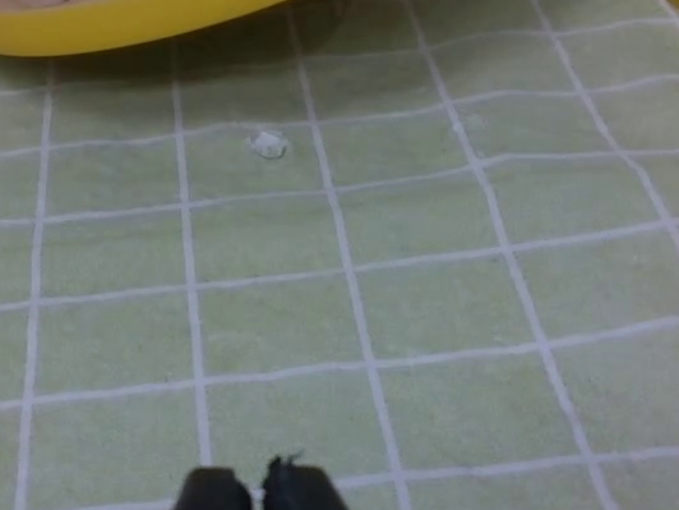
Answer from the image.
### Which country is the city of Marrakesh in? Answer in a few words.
Morocco

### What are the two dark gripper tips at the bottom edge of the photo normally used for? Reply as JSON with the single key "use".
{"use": "grasping objects"}

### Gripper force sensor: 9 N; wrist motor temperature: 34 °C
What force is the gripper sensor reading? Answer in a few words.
9 N

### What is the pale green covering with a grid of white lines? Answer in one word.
Tablecloth

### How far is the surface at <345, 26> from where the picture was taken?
Approx. 17.9 inches

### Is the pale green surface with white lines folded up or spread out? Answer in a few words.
Spread out

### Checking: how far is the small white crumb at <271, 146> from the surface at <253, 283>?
Approx. 2.7 inches

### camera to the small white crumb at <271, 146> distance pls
Approx. 15.6 inches

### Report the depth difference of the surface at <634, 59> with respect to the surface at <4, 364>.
Approx. 4.4 inches

